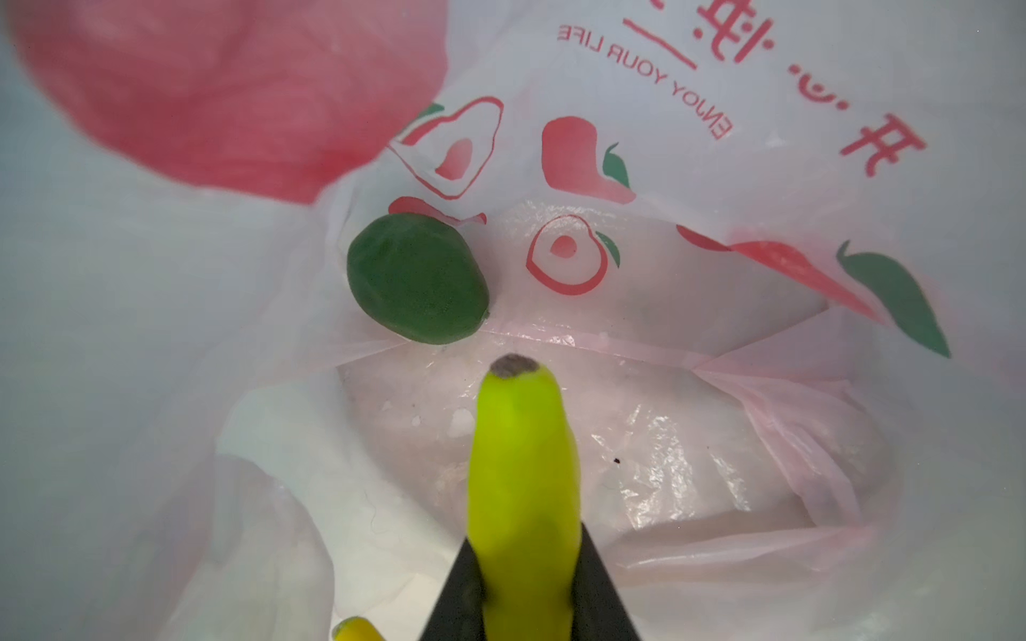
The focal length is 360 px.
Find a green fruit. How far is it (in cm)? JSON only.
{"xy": [416, 280], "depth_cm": 19.5}
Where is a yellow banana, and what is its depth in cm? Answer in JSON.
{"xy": [521, 471], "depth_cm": 7.4}
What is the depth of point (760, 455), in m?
0.198
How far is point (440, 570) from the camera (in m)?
0.222
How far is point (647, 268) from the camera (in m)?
0.223
